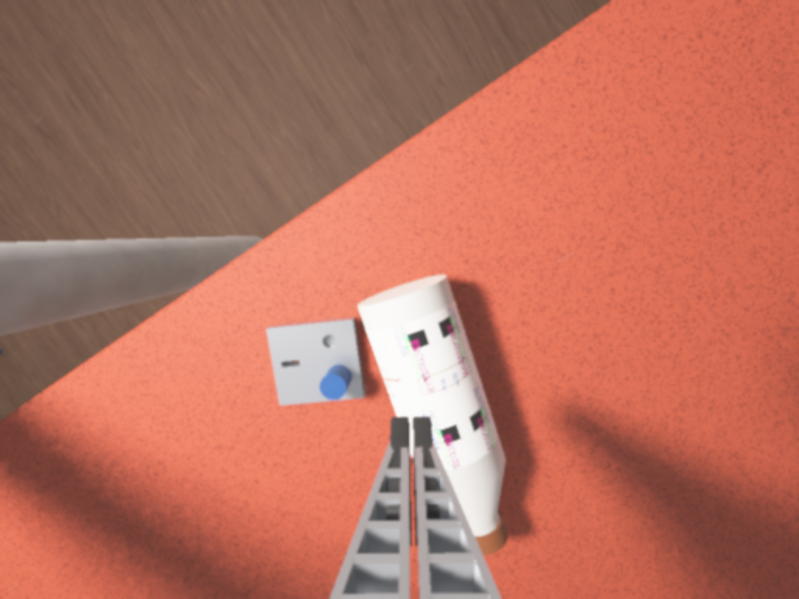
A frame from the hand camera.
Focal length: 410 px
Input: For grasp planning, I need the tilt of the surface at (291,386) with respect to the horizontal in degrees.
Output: 0
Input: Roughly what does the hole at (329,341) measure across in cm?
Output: 1.0
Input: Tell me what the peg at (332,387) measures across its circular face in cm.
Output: 1.8
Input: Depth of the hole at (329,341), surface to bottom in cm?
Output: 0.6
